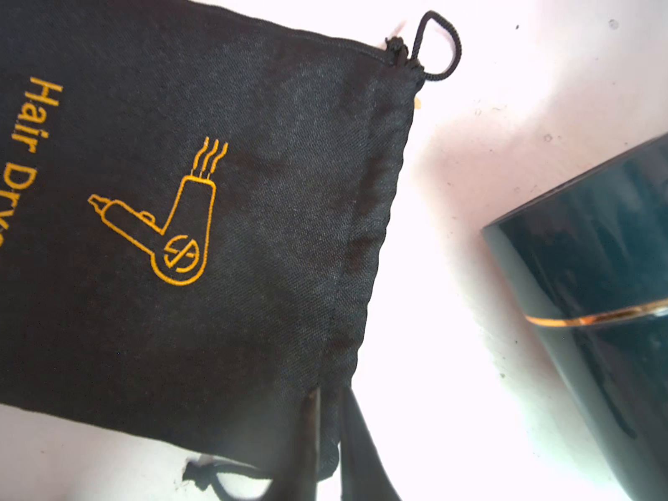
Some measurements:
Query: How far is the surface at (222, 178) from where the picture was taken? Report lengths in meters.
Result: It's about 0.142 m away.
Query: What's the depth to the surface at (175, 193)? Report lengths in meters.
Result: It's roughly 0.142 m from the lens.
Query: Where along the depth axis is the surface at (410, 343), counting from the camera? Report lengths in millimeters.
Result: That's 150 mm.
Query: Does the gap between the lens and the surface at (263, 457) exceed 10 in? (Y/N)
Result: N
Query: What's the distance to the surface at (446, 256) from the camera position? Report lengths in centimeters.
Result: 15.3 cm, roughly.
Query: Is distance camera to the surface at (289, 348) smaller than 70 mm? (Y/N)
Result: N
